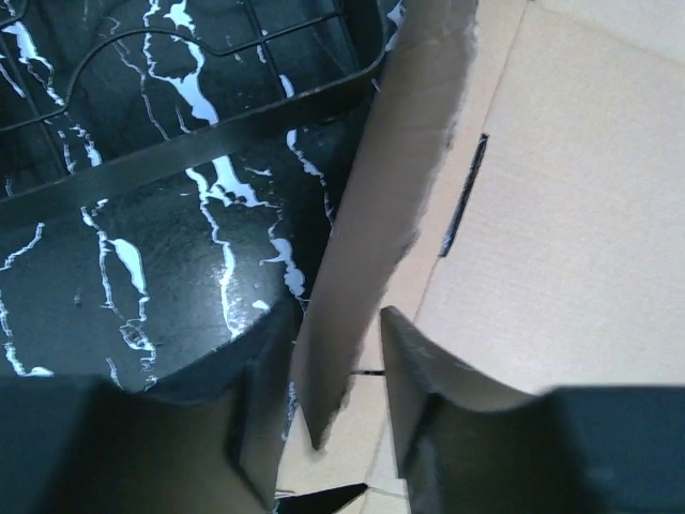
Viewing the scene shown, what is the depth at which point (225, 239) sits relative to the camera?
0.626 ft

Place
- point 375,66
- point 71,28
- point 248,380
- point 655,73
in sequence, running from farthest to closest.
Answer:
point 655,73 > point 71,28 > point 375,66 > point 248,380

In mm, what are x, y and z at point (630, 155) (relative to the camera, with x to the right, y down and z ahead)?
(138, -51, 198)

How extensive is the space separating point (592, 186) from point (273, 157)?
0.152 metres

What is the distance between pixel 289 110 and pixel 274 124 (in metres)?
0.015

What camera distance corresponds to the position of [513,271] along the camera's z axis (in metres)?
0.203

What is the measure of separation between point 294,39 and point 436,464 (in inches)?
6.87

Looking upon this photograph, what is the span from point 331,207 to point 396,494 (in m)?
0.152

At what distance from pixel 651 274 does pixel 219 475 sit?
0.744 feet

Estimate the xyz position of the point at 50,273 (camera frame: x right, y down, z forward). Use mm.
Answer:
(-133, 6, 187)

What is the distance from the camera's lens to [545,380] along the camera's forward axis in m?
0.213

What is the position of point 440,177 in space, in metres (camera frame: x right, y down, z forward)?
(0.045, -0.039, 0.193)

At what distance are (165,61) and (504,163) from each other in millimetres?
158

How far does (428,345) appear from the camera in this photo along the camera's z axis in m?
0.103

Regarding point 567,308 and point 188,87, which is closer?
point 188,87

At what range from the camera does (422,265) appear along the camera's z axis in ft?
0.653

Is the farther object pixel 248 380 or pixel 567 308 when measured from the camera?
pixel 567 308

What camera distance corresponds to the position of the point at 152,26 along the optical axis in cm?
17.5

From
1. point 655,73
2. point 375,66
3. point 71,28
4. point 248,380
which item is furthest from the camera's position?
point 655,73

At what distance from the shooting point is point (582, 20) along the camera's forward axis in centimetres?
18.7

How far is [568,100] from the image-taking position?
0.192m

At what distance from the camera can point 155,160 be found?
4.92 inches

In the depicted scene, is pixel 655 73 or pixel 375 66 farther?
pixel 655 73
